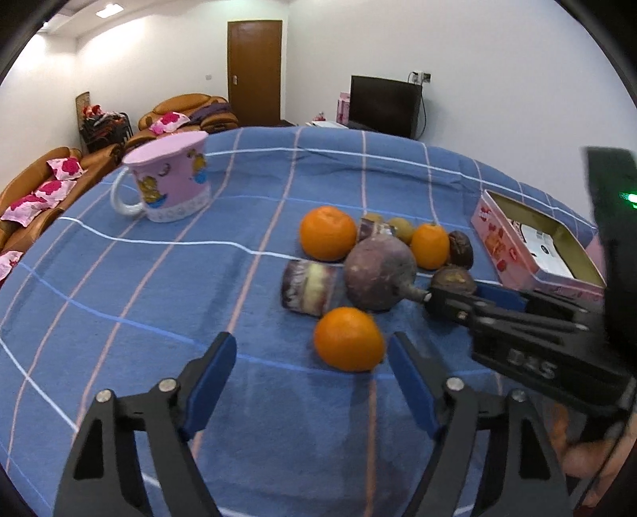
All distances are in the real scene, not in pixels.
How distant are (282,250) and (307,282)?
68 millimetres

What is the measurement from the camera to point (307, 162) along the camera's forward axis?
0.293 meters

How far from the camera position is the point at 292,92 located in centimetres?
309.7

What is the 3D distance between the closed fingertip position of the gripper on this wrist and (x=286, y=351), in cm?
2.1

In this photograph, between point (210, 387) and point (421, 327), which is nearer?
point (210, 387)

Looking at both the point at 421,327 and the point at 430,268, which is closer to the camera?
the point at 421,327

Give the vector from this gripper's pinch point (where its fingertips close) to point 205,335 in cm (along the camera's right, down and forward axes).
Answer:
(-6.7, 0.5, 1.0)

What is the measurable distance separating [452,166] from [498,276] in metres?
0.175

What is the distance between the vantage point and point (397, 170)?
0.283 m

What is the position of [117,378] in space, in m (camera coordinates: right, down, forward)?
(-0.124, 0.068, 0.107)

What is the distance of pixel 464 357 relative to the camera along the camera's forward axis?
0.136 meters

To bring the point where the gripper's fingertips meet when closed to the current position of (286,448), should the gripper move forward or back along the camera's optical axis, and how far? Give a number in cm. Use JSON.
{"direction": "back", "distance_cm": 3.2}

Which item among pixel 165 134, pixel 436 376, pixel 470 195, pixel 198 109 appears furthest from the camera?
pixel 198 109

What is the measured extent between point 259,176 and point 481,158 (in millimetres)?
1334

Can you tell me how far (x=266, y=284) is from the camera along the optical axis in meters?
0.177

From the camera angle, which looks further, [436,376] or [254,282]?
[254,282]

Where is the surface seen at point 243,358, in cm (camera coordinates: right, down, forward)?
(-4.0, 5.1, 13.3)

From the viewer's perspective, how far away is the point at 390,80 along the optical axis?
121.0 cm

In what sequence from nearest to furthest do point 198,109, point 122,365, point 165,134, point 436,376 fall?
1. point 436,376
2. point 122,365
3. point 165,134
4. point 198,109

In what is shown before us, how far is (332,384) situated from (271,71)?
451.8 centimetres

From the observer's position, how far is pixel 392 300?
0.144 meters

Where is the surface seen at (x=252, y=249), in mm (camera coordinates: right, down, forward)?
(-50, -19, 202)

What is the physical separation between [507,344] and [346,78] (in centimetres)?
265.9

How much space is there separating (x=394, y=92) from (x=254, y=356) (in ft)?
5.806

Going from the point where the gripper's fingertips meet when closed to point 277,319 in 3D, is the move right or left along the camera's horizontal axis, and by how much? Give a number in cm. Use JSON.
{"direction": "left", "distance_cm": 2.2}

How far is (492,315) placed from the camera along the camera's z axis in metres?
0.092

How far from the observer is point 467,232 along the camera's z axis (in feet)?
0.816
